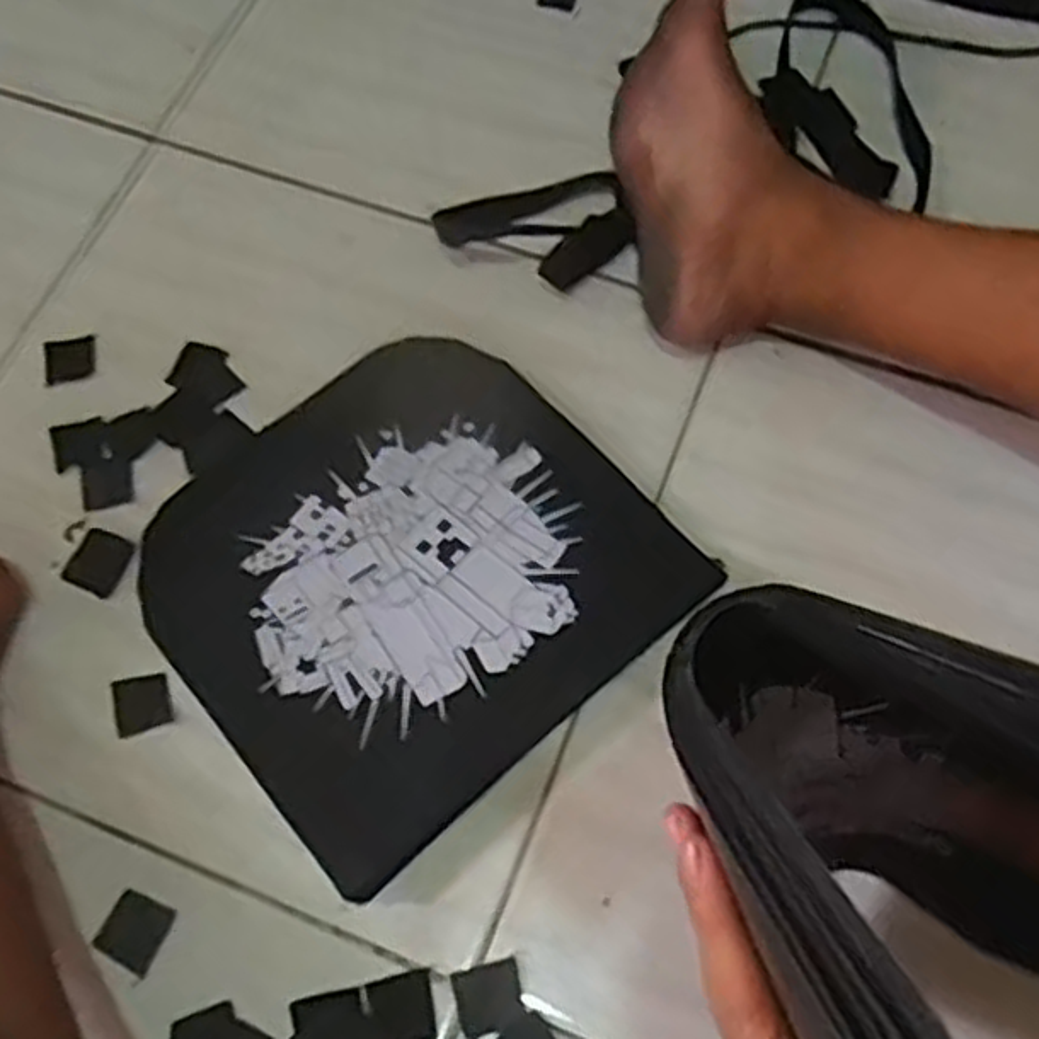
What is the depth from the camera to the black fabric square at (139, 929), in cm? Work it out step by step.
Edge pixels: (154, 898), (115, 963)
Physical span across the line of sight ≈ 3.7 cm
Apparent span = √((154 − 115)² + (963 − 898)²) = 76 px
Focal length ≈ 1050 px
Depth = focal length × physical span / apparent span = 1050 × 3.7 / 76 = 51.1 cm
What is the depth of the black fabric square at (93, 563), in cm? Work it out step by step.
Edge pixels: (113, 533), (83, 590)
Physical span across the line of sight ≈ 3.6 cm
Apparent span = √((113 − 83)² + (590 − 533)²) = 64 px
Depth = focal length × physical span / apparent span = 1050 × 3.6 / 64 = 59.1 cm
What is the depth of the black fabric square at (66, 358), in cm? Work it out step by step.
Edge pixels: (44, 360), (96, 360)
Physical span across the line of sight ≈ 3.2 cm
Apparent span = 96 − 44 = 52 px
Depth = focal length × physical span / apparent span = 1050 × 3.2 / 52 = 64.6 cm
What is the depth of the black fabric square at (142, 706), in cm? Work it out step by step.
Edge pixels: (113, 711), (172, 700)
Physical span across the line of sight ≈ 3.2 cm
Apparent span = √((172 − 113)² + (711 − 700)²) = 60 px
Depth = focal length × physical span / apparent span = 1050 × 3.2 / 60 = 56.0 cm
